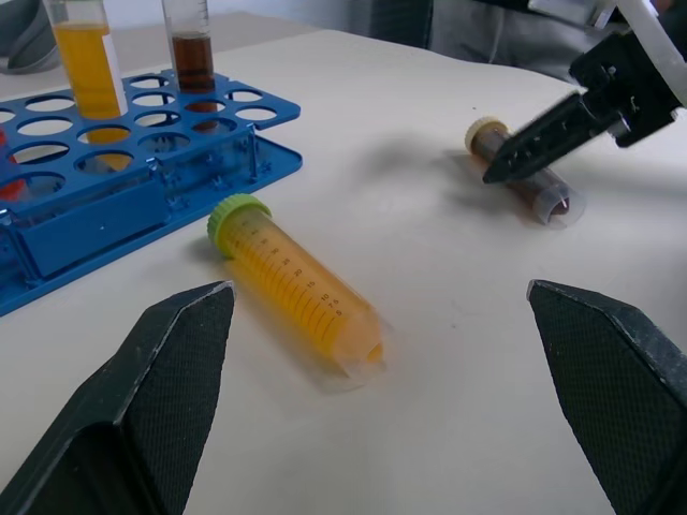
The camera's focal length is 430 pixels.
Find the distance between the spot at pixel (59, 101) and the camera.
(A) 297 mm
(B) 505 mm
A
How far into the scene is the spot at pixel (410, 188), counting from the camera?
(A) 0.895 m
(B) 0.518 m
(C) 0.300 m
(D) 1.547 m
C
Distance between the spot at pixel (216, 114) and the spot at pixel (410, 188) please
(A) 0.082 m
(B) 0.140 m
B
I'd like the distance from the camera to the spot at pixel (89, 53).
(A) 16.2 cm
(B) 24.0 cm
B
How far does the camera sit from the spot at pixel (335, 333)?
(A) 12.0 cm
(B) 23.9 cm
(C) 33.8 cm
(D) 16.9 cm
D
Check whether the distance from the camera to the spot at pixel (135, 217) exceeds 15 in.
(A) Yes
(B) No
B
